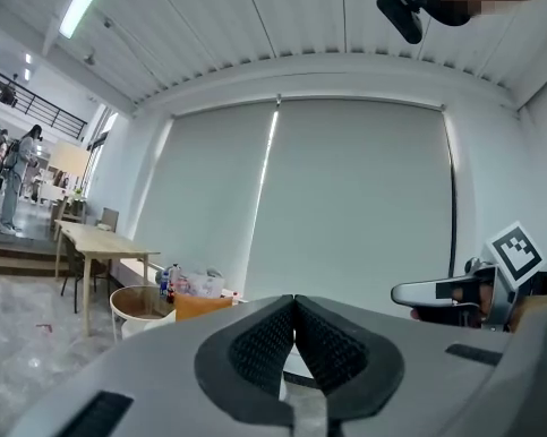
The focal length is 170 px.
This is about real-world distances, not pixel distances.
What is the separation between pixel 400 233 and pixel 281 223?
0.966 m

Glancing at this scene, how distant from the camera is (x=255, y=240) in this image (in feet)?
4.923

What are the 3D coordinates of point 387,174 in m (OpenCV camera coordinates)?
(0.938, -0.358, 1.210)

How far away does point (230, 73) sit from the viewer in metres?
1.606

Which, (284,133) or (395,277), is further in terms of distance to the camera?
(284,133)

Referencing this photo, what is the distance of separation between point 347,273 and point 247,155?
4.679 ft

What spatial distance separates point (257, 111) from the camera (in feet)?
5.728

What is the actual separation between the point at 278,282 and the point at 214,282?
0.621 m

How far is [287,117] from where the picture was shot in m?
1.603

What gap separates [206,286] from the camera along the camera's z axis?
1.512 metres

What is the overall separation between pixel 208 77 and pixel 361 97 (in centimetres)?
182.3

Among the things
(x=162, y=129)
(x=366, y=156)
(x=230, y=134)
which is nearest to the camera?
(x=366, y=156)

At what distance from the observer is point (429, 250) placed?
3.341ft

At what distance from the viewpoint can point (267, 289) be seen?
1.400 meters

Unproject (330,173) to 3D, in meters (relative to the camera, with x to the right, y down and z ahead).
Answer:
(0.476, -0.380, 1.373)

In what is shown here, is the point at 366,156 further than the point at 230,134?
No

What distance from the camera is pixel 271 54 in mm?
1384

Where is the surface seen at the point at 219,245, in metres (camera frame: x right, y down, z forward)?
(-0.524, 0.257, 1.636)

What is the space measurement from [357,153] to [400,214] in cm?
63.2

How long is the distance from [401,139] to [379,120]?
0.911ft

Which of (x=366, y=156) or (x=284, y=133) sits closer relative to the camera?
(x=366, y=156)

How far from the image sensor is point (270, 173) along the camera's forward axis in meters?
1.558

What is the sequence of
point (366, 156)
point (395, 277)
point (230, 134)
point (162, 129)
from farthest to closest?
1. point (162, 129)
2. point (230, 134)
3. point (366, 156)
4. point (395, 277)
